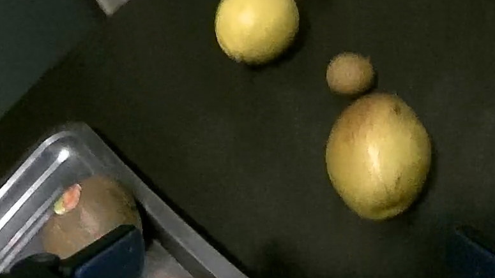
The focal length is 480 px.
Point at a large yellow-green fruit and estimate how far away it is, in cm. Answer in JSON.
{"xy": [379, 156], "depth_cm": 21.5}
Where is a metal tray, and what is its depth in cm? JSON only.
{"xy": [189, 247], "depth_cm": 25.1}
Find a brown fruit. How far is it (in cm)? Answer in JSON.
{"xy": [93, 215], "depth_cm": 24.3}
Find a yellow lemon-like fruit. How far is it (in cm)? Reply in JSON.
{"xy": [257, 21], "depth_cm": 30.2}
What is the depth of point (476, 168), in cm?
25.3
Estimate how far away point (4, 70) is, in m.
0.935
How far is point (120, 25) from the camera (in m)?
0.413
